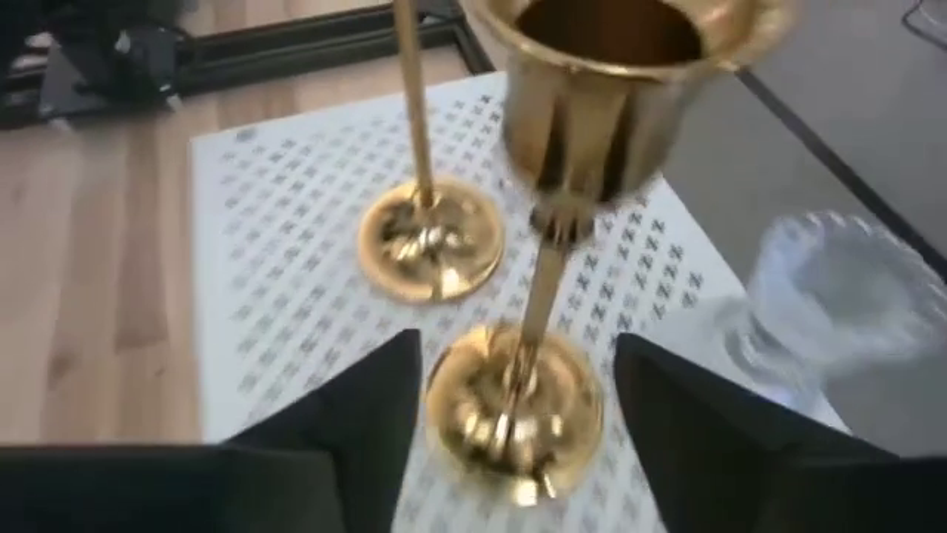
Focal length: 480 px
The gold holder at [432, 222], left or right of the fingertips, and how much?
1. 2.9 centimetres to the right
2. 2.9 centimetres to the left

2

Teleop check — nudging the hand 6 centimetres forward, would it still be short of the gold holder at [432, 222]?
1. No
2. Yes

2

